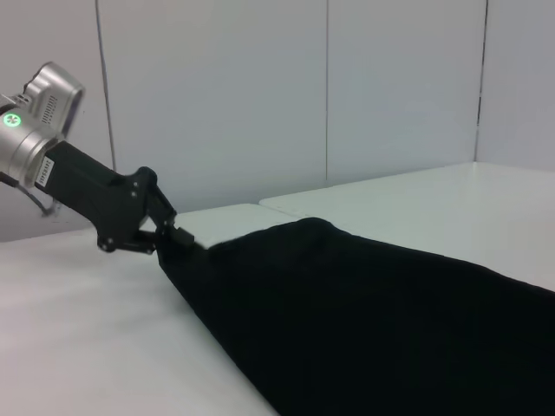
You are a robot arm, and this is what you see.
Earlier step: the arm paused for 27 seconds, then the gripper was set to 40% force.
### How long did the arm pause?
The arm paused for 27 seconds.

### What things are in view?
Robot arm, gripper, black cloth, white surface, pale wall panels

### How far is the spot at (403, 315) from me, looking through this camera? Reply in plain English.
The depth is 42.7cm.

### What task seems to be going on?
A robot arm seems to be handling a piece of black cloth.

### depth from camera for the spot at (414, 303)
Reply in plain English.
Approximately 44.9cm.

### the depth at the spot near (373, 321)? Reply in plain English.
Roughly 41.8cm from the viewpoint.

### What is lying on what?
Black cloth on a white surface

